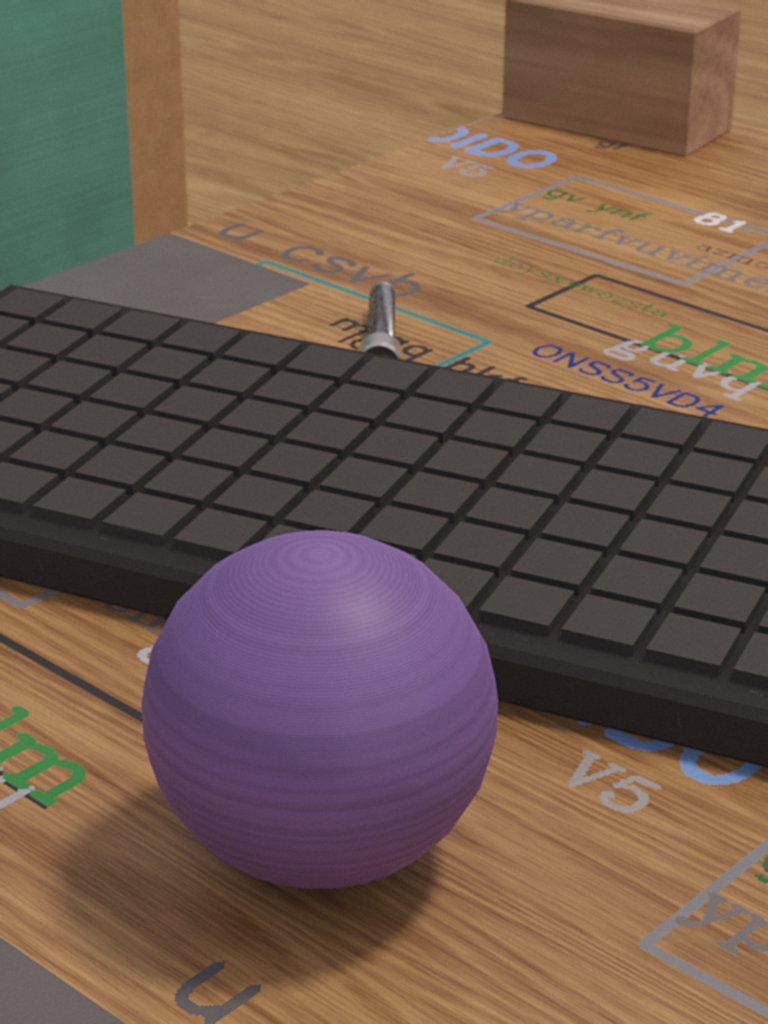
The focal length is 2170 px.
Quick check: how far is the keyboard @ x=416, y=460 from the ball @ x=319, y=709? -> 6.6 inches
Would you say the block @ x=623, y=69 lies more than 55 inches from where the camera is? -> No
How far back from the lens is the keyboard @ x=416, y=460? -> 21.0 inches
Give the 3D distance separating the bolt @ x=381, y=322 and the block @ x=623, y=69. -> 8.1 inches
